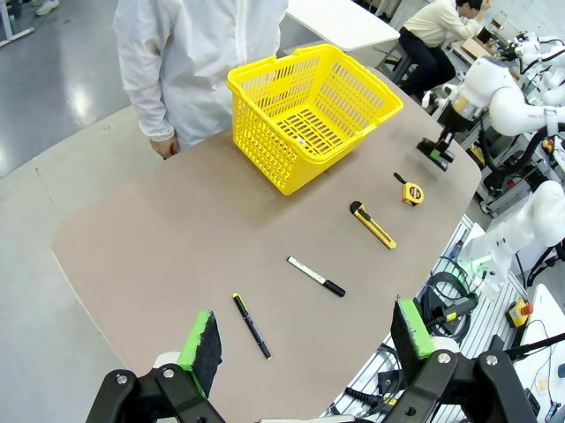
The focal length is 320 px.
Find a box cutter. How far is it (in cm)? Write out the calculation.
Pixel: (373, 225)
Opposite edges: (351, 203), (395, 246)
Size in pixels = √((395 − 351)² + (246 − 203)²) = 62 px
True size ≈ 14.7 cm
Depth = focal length × true size / size in pixels = 320 × 14.7 / 62 = 75.9 cm
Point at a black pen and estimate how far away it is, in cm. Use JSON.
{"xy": [251, 325], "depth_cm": 54.8}
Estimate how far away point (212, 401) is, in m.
0.47
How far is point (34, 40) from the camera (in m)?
1.88
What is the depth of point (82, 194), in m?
1.46
